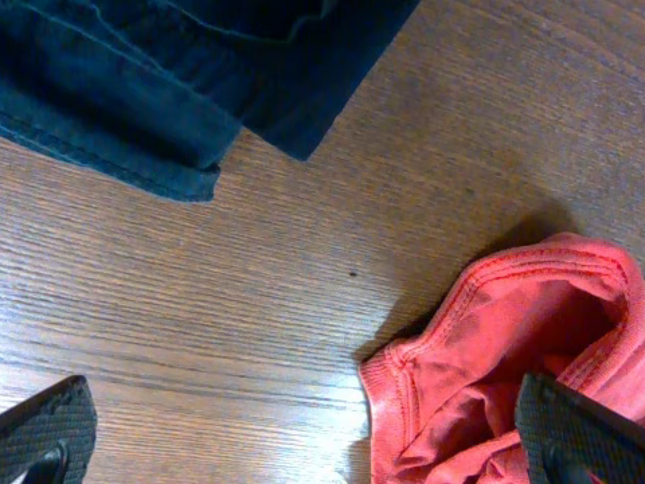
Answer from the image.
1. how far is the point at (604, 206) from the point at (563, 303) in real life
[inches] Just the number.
1.7
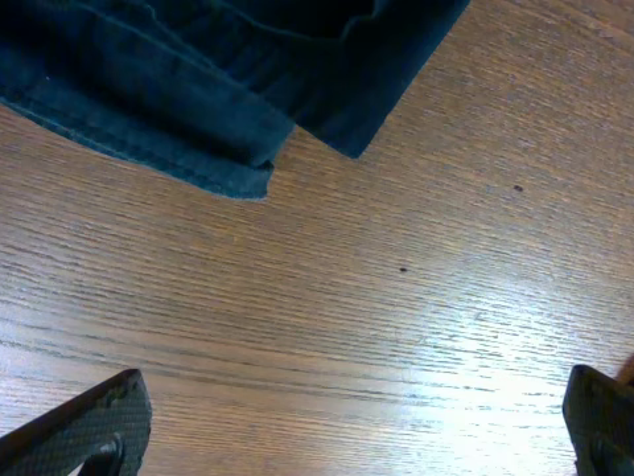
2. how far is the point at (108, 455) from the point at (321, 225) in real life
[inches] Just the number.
3.7
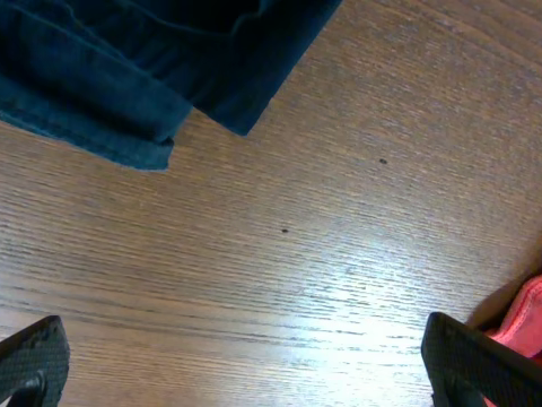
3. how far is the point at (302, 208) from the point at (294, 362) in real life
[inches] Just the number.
3.6
